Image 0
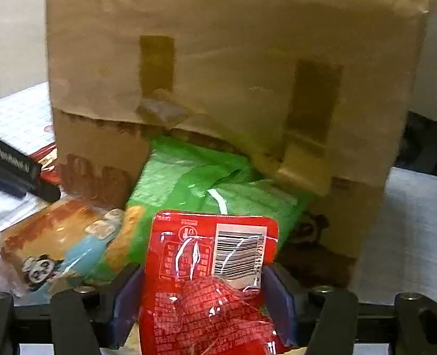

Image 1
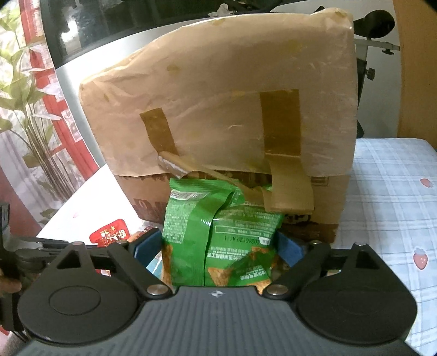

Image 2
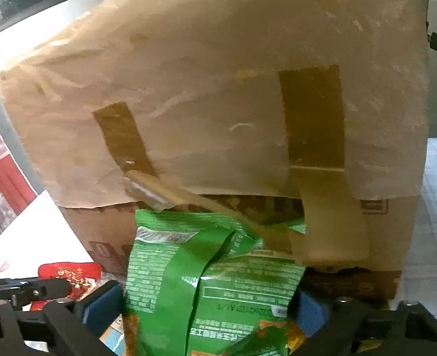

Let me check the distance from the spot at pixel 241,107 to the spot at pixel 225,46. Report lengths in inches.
About 1.2 inches.
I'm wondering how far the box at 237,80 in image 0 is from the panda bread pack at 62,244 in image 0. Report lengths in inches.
About 6.6 inches.
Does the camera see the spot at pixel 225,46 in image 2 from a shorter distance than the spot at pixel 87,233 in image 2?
Yes.
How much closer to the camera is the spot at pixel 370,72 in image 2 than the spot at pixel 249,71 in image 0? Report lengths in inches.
5.2 inches.
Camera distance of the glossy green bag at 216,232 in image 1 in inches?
About 4.9 inches.
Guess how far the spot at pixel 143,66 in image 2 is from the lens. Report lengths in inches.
About 5.7 inches.
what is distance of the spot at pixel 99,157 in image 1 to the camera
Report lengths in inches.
About 41.9 inches.
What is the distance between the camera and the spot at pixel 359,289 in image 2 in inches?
About 7.4 inches.
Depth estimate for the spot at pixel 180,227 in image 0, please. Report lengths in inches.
About 5.4 inches.
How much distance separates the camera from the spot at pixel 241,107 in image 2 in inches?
About 5.7 inches.
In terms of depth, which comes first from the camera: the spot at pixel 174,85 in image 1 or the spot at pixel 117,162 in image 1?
The spot at pixel 174,85 in image 1.
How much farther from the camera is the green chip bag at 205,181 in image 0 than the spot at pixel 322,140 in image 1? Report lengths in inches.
4.1 inches.
